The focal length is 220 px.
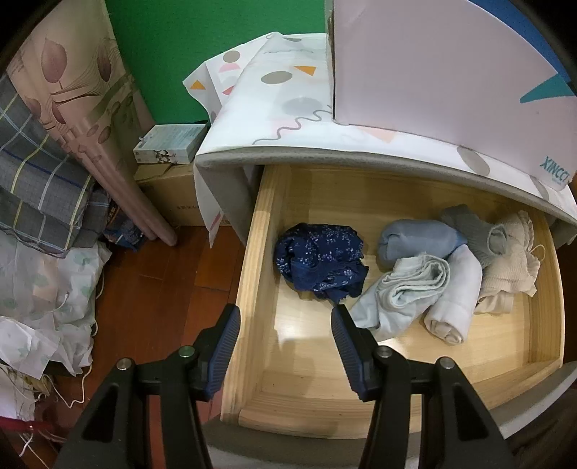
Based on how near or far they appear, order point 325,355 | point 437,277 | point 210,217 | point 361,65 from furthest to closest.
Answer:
point 210,217 > point 325,355 > point 437,277 > point 361,65

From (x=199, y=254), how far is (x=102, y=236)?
39.5cm

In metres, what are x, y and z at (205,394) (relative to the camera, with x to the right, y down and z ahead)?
(-0.028, 0.050, 0.061)

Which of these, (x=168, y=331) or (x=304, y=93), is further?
(x=168, y=331)

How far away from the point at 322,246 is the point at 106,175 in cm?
42.4

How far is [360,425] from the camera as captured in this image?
11.1 cm

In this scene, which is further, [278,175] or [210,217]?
[210,217]

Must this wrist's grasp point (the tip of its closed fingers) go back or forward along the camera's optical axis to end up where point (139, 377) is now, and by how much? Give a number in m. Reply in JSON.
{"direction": "back", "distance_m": 0.070}

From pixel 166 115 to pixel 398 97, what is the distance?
62.2 cm

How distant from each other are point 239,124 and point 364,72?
0.312 feet

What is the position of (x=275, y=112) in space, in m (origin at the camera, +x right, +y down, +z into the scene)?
(-0.008, -0.103, 0.145)

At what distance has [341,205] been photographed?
10.44 inches

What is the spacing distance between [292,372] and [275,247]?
12.4 centimetres

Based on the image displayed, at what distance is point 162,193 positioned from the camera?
0.502 metres

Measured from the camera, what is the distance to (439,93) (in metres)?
0.088

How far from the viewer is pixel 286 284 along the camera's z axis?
0.232 m

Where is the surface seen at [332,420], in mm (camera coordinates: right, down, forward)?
(33, 119, 117)

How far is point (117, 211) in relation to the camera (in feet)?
1.663

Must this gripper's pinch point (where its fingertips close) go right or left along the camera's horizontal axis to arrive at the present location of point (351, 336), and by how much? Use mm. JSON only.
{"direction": "right", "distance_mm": 29}

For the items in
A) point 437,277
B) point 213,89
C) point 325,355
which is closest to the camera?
point 437,277

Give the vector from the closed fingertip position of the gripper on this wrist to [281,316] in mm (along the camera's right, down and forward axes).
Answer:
(-3, 35, 88)

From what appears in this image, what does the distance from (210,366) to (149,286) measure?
26.13 inches

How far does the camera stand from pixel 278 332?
0.212 metres

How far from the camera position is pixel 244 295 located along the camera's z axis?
0.516 ft

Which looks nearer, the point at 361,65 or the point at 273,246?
the point at 361,65

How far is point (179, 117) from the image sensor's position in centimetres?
48.8

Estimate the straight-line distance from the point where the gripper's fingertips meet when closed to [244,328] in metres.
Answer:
0.039
